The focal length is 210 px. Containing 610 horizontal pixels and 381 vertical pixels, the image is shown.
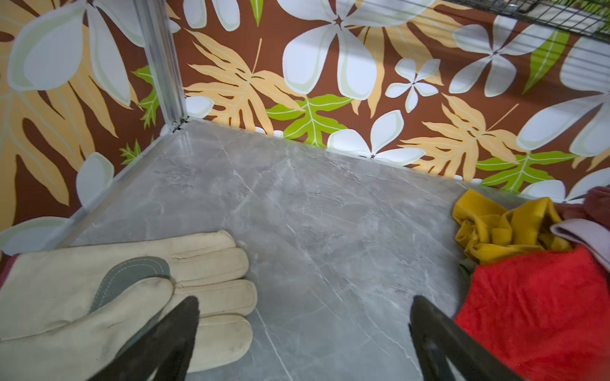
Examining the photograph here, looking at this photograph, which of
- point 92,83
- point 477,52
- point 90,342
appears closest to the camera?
point 90,342

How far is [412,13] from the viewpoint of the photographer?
34.5 centimetres

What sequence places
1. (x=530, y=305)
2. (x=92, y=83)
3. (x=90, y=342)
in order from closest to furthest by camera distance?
(x=90, y=342) < (x=530, y=305) < (x=92, y=83)

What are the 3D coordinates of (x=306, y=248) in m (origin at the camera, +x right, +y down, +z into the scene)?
(0.004, 0.082, 0.313)

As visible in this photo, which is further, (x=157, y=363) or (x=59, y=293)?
(x=59, y=293)

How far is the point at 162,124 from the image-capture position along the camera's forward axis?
1.584 feet

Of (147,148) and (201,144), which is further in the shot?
(147,148)

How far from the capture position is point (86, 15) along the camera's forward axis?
287 millimetres

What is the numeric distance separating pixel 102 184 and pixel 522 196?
896 millimetres

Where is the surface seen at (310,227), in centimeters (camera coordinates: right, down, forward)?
(1.1, 5.8, 33.8)

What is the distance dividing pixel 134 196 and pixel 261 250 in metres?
0.208

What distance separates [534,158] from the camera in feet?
1.567

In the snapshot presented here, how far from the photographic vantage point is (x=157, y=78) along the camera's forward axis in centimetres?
43.3

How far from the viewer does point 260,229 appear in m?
0.321

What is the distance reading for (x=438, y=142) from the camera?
0.483 m

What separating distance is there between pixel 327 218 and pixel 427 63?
1.050 ft

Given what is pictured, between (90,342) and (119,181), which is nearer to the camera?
(90,342)

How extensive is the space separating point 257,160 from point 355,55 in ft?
0.854

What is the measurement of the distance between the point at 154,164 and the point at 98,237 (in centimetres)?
13.6

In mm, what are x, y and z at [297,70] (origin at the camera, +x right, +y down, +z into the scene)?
(-13, -218, 423)

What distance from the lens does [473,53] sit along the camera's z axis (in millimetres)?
369

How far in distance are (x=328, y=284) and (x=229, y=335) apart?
13.0 centimetres

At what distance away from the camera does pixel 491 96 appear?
1.344 feet
